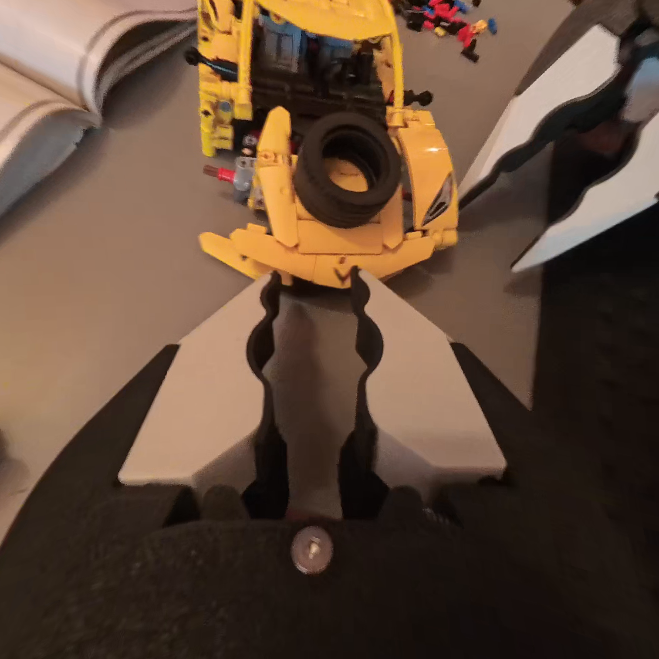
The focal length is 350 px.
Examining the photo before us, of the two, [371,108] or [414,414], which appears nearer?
[414,414]

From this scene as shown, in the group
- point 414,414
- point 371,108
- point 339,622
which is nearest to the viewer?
point 339,622

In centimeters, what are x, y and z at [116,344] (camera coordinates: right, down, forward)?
(-9.2, 0.6, 14.9)

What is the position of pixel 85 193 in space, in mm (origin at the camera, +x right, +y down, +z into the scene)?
(-121, -68, 165)

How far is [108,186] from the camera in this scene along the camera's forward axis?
0.555 feet

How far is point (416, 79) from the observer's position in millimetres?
267

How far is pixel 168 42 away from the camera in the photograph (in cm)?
20.1

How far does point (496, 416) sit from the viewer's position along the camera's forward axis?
0.251 ft

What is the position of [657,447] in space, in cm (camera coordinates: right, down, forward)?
(16.4, 5.8, 18.6)

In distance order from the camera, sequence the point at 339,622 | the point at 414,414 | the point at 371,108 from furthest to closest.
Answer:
the point at 371,108
the point at 414,414
the point at 339,622

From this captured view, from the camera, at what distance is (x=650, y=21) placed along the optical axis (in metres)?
0.148

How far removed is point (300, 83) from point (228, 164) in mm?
58

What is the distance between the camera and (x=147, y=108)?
0.621 ft

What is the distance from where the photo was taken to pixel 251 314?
0.341 ft

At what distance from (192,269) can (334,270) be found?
70mm

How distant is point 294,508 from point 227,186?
0.164 m

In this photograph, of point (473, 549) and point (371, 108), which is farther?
point (371, 108)

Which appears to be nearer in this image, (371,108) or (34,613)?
(34,613)

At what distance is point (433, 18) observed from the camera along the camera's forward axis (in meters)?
0.297

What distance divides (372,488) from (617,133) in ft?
0.805

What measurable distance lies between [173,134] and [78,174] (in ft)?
0.180

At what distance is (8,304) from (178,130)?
0.124 metres

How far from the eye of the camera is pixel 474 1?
32.8 centimetres
